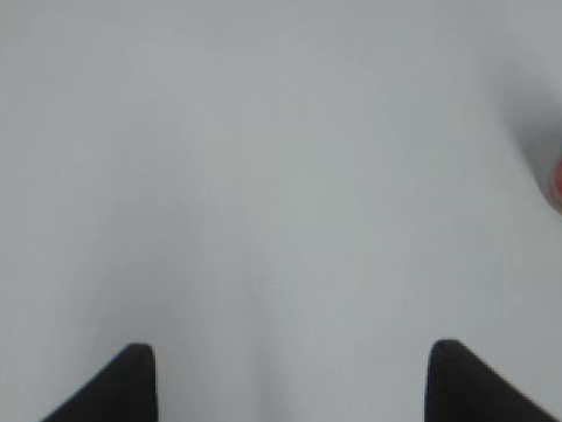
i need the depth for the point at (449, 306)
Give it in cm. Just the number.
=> 37.6
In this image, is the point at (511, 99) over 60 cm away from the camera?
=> no
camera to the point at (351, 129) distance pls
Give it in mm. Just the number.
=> 463
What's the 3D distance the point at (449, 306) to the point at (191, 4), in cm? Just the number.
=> 37.8
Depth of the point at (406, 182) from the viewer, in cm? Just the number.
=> 43.2
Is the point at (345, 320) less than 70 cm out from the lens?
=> yes
